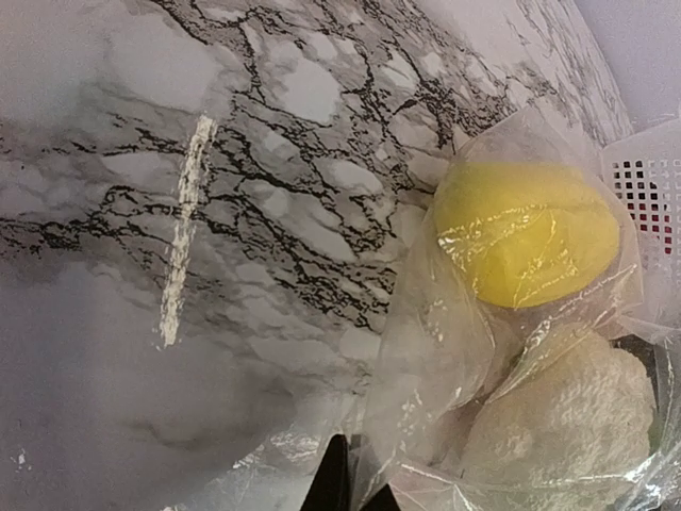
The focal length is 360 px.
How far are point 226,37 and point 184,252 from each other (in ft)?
0.20

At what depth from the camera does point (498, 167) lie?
0.367 ft

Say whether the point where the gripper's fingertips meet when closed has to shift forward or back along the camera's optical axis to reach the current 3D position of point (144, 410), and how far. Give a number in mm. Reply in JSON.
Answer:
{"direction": "back", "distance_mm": 17}

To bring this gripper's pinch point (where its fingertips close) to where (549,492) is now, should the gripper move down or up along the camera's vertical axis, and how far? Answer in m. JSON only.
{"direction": "down", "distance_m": 0.035}

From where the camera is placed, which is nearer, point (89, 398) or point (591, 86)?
point (89, 398)

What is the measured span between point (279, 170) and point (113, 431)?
0.08 m

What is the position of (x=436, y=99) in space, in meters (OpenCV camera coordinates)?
(0.038, -0.069, 0.138)

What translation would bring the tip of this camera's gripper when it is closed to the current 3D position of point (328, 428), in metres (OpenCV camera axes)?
(-0.007, 0.002, 0.018)

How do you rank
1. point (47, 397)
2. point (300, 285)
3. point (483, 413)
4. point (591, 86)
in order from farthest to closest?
point (591, 86), point (483, 413), point (300, 285), point (47, 397)

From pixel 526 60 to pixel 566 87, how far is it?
0.293ft

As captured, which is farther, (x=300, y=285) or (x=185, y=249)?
(x=300, y=285)

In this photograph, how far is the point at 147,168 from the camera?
0.07 metres

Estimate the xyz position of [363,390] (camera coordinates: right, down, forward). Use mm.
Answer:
(6, 44, 119)

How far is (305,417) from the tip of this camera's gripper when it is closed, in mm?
19

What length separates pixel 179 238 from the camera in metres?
0.08

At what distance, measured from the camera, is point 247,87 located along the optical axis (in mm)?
89

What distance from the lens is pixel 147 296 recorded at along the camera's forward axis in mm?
77

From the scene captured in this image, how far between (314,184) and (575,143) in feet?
0.87

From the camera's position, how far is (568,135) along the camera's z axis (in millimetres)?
245

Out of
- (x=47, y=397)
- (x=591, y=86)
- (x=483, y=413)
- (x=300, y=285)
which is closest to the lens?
(x=47, y=397)

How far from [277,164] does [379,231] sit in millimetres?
42

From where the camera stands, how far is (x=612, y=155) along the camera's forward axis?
0.29 meters

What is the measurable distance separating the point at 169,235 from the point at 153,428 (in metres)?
0.05

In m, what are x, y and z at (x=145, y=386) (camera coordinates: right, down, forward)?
(-0.050, 0.031, 0.076)

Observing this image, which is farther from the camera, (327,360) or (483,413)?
(483,413)

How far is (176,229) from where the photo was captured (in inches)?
3.18

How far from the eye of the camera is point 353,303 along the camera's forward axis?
11.5 cm
